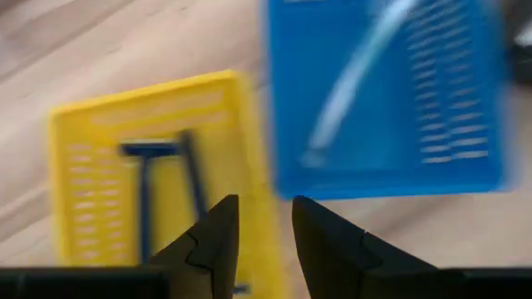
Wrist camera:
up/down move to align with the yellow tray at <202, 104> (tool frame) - 1.0 inches up
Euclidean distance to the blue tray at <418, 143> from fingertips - 5.6 inches
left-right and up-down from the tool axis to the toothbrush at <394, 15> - 3.8 inches right, 3.1 inches up
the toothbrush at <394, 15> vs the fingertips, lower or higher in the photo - higher
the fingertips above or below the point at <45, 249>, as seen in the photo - above
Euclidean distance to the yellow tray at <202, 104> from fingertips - 3.6 inches
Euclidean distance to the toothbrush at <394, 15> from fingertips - 7.2 inches
